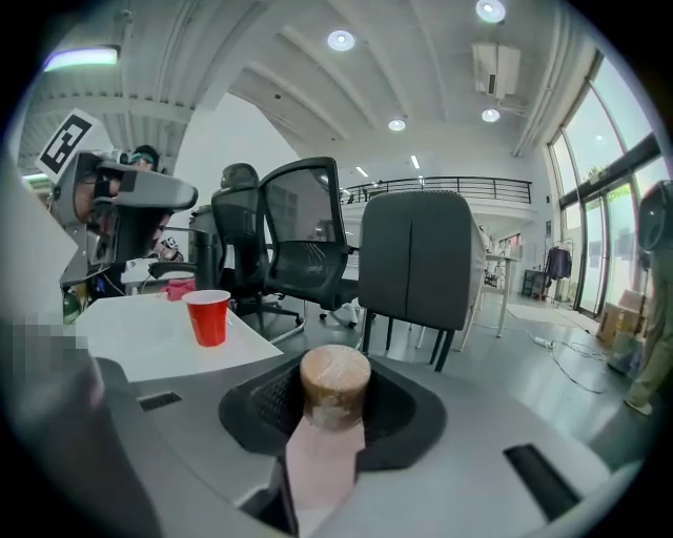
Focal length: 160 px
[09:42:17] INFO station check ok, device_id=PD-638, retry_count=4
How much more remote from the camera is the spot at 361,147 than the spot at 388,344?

414cm

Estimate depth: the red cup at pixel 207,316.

19cm

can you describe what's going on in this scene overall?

it's a wide fisheye view of a bright indoor space with a high white ceiling, office chairs and a white table with a cup on it. there are tall windows and glass doors on the right, and an upper level with a black railing in the back. part of the gripper shows at the bottom, and there are people near the left and right edges.

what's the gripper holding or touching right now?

it seems to be holding a brownish, round, cork-like piece with a pale top.

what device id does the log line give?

the device id in the log is PD-638.

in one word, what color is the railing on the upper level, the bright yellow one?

black

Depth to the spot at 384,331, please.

130cm

